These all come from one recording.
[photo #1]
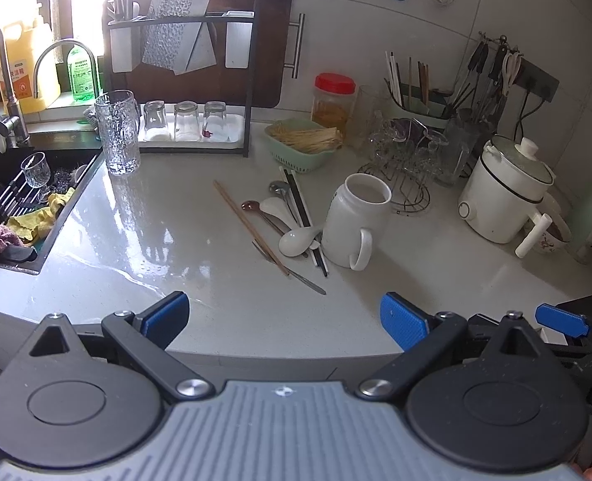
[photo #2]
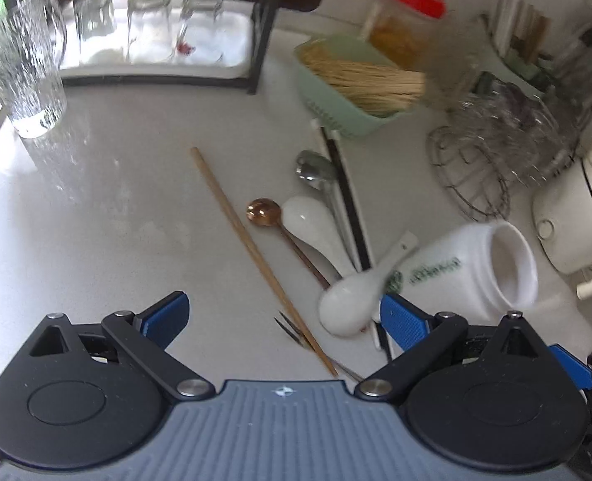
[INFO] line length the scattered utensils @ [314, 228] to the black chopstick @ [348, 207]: 5.2 cm.
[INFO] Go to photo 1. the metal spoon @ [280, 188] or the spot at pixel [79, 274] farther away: The metal spoon @ [280, 188].
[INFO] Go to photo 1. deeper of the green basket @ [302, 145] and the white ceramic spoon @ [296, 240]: The green basket.
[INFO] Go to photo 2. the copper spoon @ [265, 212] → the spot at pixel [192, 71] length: 18.8 cm.
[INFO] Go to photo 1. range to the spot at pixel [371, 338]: 42.6 cm.
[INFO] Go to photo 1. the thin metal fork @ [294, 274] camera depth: 47.9 cm.
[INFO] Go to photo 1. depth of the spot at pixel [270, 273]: 47.8 cm.
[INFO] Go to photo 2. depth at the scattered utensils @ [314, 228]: 29.4 cm.
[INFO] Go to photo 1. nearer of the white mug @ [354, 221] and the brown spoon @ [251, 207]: The white mug.
